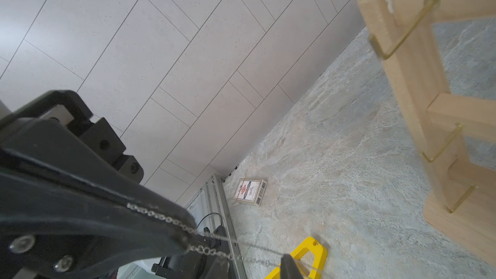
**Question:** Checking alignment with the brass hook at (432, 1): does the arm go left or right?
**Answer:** right

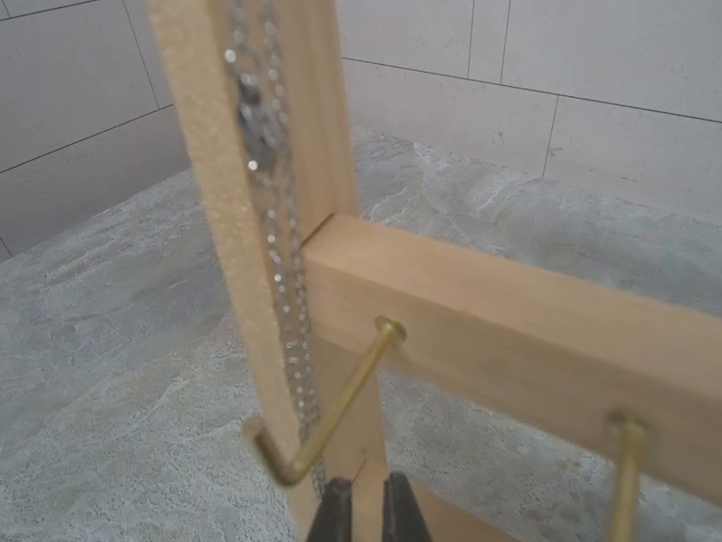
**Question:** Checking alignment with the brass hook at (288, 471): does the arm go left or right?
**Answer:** left

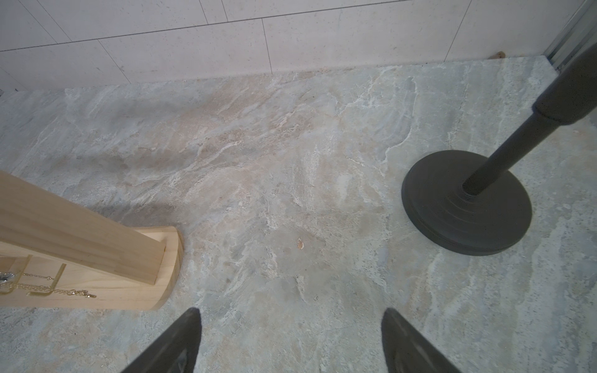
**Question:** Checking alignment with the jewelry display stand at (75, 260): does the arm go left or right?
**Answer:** left

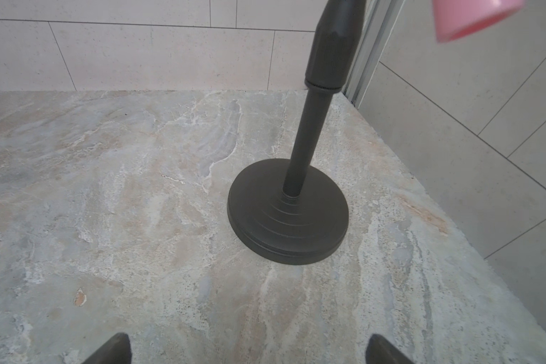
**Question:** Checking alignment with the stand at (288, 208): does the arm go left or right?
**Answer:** right

